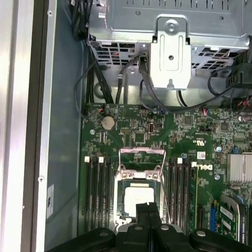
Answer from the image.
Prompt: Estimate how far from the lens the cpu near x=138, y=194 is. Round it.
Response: That's 31 cm.

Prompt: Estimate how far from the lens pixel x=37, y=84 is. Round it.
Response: That's 17 cm.

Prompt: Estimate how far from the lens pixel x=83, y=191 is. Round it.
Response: That's 32 cm.

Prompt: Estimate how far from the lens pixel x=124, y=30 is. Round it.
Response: That's 24 cm.

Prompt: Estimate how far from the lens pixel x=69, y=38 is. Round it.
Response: That's 25 cm.

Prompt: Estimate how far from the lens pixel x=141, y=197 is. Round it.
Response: That's 31 cm.

